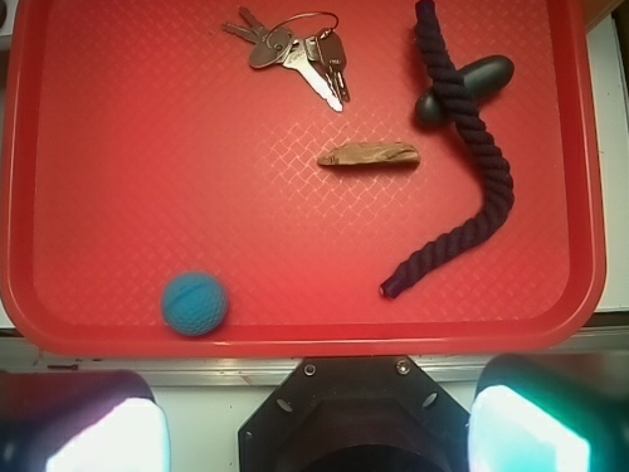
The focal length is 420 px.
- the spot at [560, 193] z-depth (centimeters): 30.3
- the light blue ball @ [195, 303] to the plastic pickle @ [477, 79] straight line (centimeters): 23.9
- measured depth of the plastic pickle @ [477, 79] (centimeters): 27.9
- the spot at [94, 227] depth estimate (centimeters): 29.0
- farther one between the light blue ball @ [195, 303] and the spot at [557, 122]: spot at [557, 122]
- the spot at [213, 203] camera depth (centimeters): 29.4
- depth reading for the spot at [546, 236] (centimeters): 29.9
